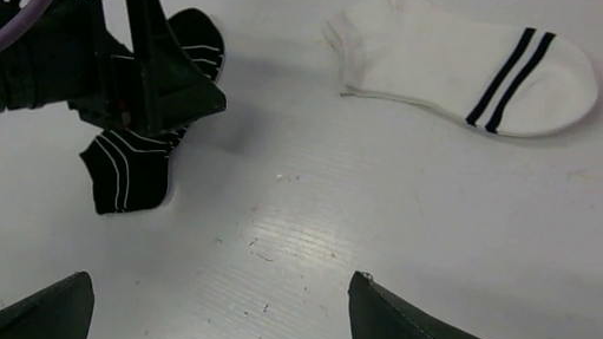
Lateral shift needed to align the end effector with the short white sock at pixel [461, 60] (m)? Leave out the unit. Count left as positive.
-0.168
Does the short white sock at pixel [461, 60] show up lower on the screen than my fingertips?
no
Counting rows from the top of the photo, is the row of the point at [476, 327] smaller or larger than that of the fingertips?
larger
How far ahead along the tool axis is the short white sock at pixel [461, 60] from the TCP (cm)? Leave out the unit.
22.7
